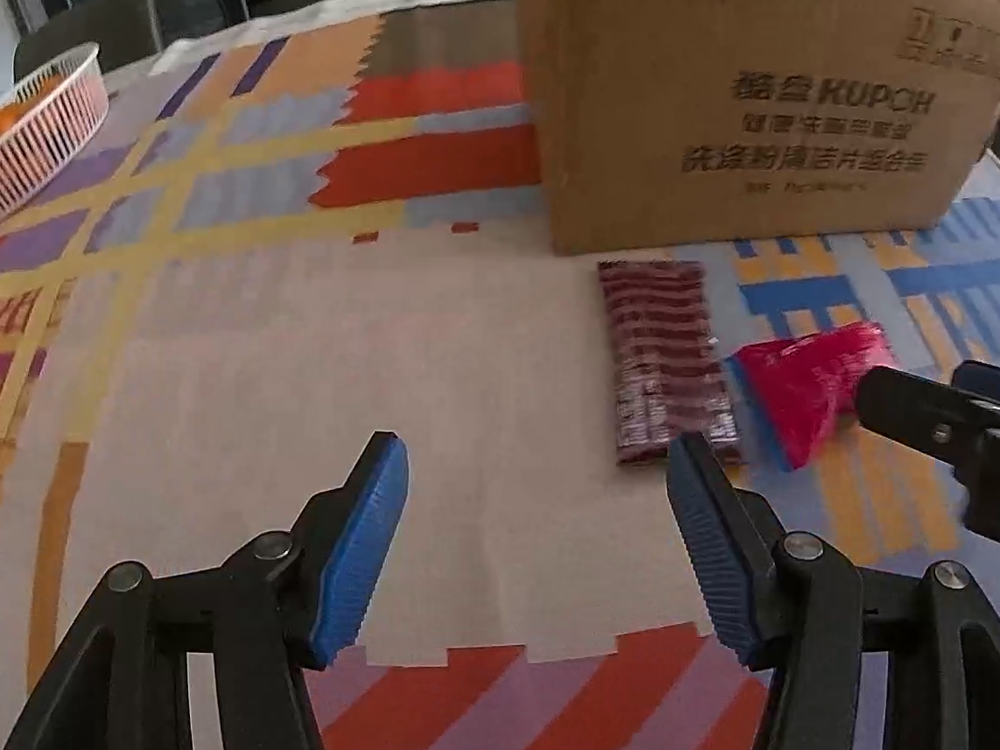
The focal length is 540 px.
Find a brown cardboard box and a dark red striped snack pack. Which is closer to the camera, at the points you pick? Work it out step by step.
Brown cardboard box: pixel (763, 78), depth ≈ 17.3 cm
Dark red striped snack pack: pixel (662, 364), depth ≈ 19.8 cm
Compare the depths: 17.3 < 19.8
Answer: brown cardboard box
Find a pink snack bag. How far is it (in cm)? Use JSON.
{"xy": [806, 394], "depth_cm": 17.0}
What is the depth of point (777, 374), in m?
0.184
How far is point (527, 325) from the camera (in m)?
0.222
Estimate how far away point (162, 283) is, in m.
0.249
